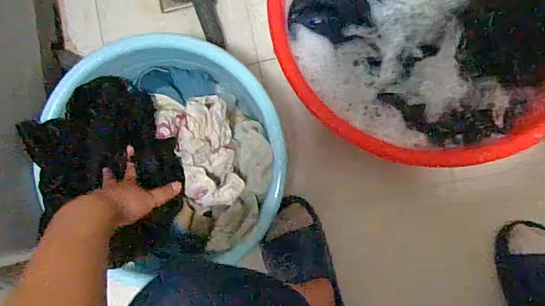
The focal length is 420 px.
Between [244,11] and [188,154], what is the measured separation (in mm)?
368

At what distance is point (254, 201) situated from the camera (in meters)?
0.620

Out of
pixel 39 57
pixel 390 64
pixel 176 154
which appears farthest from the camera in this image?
pixel 39 57

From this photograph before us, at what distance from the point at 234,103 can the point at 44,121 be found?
297 mm

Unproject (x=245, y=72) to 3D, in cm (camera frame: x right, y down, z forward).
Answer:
(-3.9, -11.9, 61.7)

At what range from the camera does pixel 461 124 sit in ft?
1.948

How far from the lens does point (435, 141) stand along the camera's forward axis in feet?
2.031

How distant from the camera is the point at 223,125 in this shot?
0.633 m

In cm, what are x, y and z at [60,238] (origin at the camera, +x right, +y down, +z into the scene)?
(-20.3, 8.2, 39.9)

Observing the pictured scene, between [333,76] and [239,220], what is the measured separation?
0.262 m

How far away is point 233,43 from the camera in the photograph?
0.814 meters

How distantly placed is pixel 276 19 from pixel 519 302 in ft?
1.970

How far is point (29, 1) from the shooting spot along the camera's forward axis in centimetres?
76.8

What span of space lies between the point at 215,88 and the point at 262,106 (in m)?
0.123

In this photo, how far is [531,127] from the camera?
59.8cm

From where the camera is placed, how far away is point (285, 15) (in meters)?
0.652

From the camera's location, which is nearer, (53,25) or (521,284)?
(521,284)

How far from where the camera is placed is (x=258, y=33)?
2.682 feet

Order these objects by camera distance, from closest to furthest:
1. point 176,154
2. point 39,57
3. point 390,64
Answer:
point 176,154 → point 390,64 → point 39,57

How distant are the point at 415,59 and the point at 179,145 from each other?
0.378m

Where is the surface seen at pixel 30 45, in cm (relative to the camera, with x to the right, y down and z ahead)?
(-44.3, -19.7, 76.3)

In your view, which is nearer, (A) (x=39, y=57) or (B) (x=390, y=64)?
(B) (x=390, y=64)
